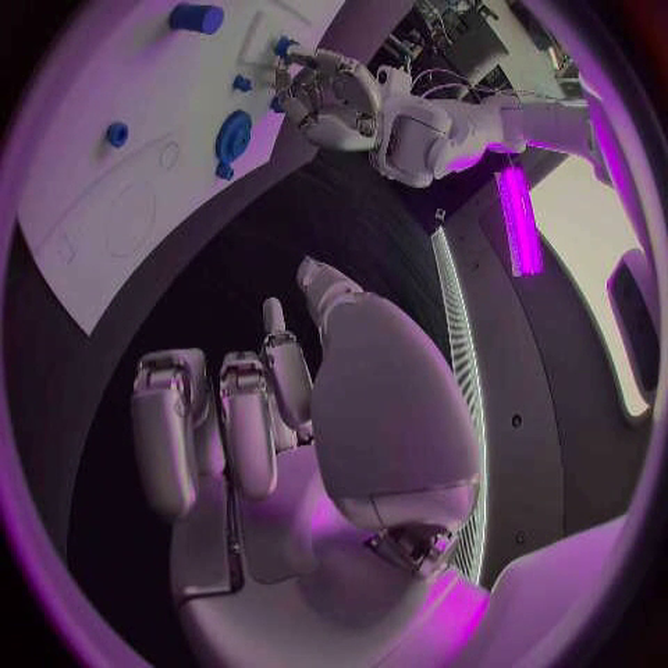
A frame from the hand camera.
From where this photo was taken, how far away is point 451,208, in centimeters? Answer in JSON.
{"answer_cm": 236}
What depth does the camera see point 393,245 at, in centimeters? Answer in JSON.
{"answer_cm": 160}
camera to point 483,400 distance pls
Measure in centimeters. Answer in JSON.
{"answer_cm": 117}
